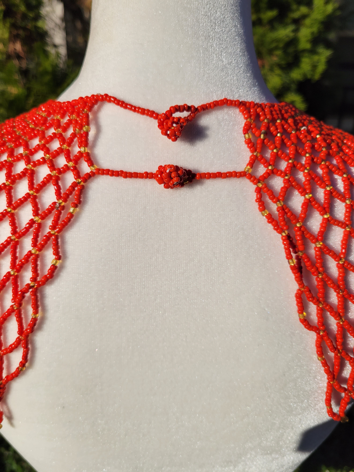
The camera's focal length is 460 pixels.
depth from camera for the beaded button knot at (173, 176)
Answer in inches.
9.7 inches
